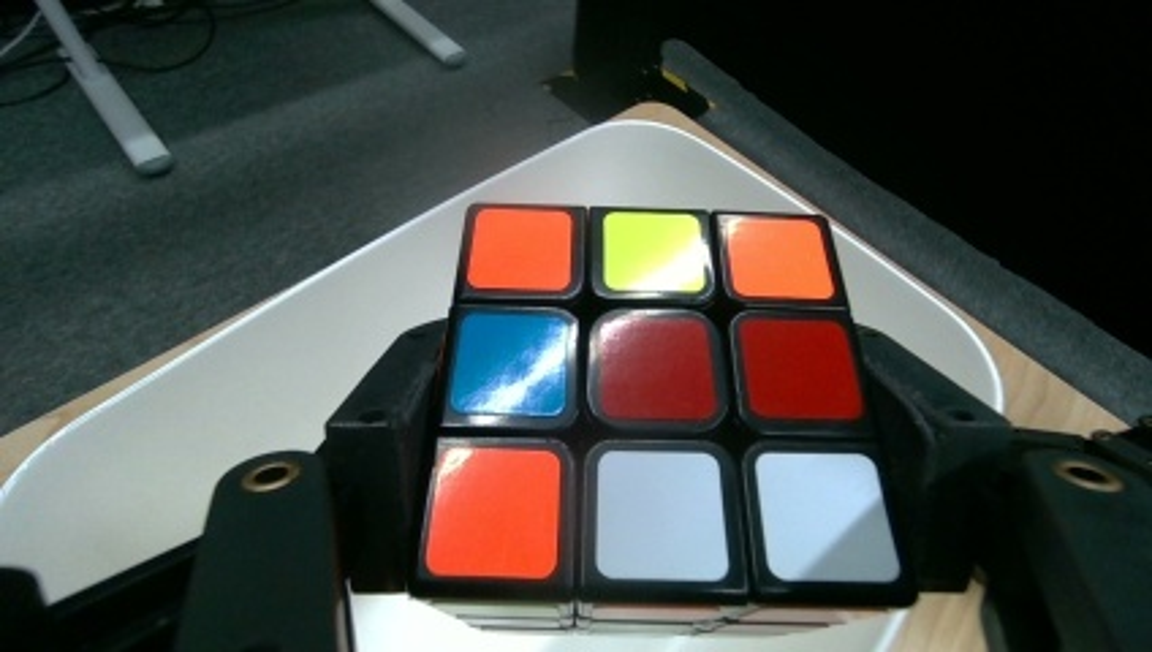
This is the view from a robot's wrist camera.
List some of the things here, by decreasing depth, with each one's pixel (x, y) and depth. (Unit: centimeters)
1. white metal table leg: [107, 96], 126.7 cm
2. white plastic tray: [131, 479], 16.8 cm

